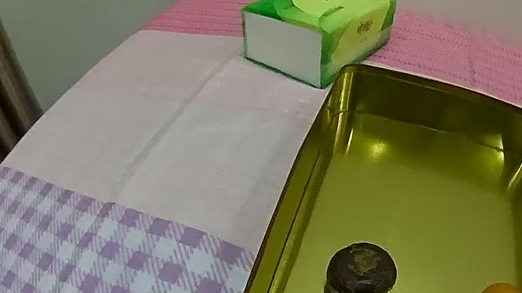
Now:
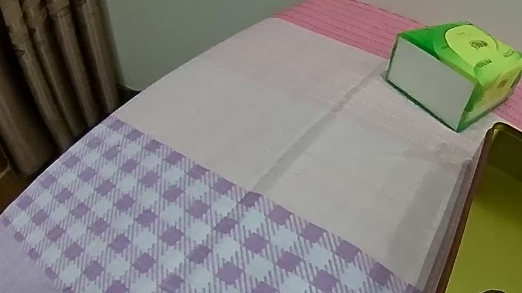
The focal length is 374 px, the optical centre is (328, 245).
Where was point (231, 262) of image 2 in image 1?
[91, 273]
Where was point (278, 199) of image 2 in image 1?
[128, 202]
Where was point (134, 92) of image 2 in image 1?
hidden
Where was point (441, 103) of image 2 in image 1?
[297, 64]
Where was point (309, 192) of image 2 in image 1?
[158, 187]
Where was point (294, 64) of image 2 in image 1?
[155, 68]
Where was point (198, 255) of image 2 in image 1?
[65, 273]
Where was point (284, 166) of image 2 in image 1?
[136, 169]
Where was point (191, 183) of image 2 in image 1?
[59, 208]
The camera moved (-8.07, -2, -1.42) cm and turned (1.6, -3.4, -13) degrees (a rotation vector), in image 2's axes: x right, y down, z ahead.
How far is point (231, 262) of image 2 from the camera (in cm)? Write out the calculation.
Match in image 1: (91, 273)
Lens distortion: too large to triangulate
Depth by eye ≈ 22.9 cm
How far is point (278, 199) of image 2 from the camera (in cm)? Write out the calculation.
Match in image 1: (128, 202)
Lens distortion: too large to triangulate
Depth by eye ≈ 25.9 cm
